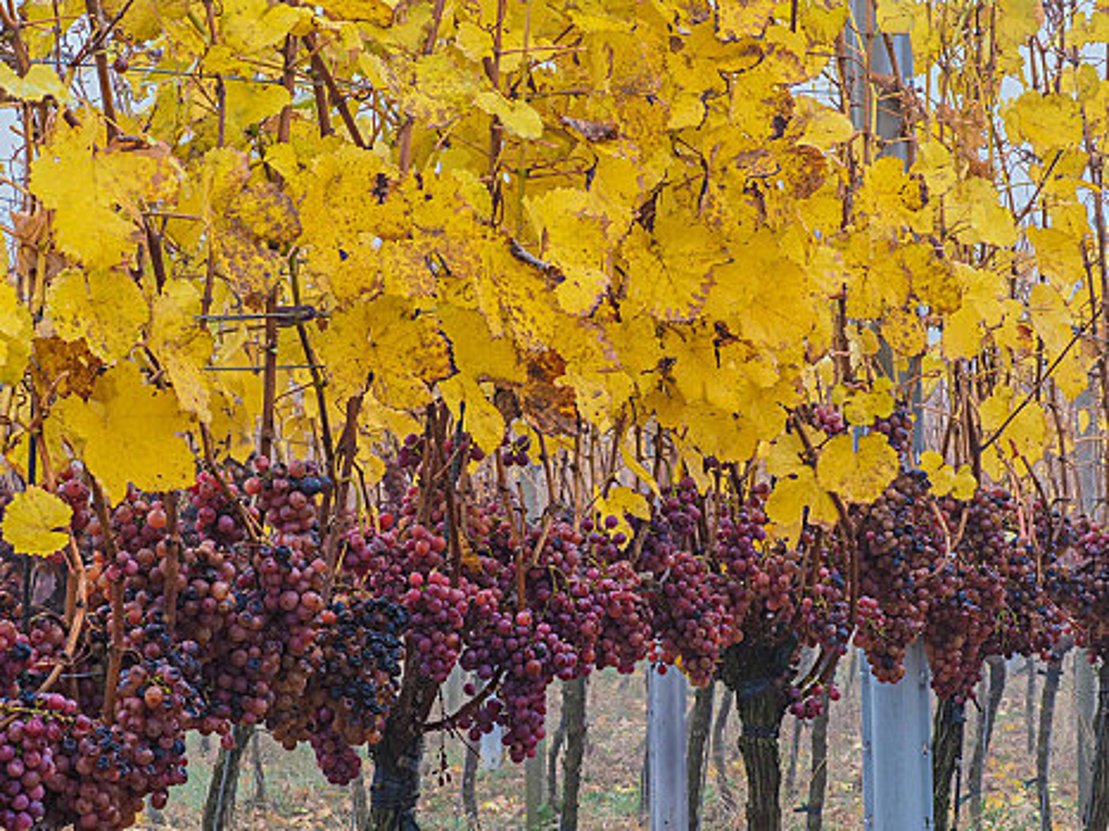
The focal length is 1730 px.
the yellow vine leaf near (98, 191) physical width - 11.5cm
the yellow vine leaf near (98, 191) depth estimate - 128.5cm
